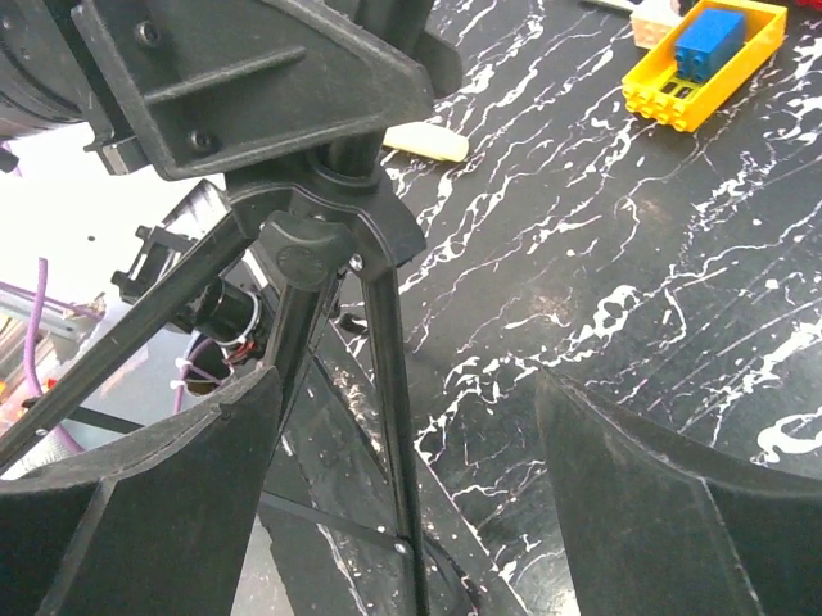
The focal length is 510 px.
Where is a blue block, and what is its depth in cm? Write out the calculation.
Position in the image: (712, 39)
Endpoints: (690, 25), (726, 61)
Size in the image = sqrt((726 - 690)**2 + (61 - 25)**2) = 51 px
True size ~ 4.1 cm
Depth = focal length * true size / size in the image = 510 * 4.1 / 51 = 41.0 cm
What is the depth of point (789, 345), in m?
0.302
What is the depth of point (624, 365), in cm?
34.5
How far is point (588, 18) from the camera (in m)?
0.506
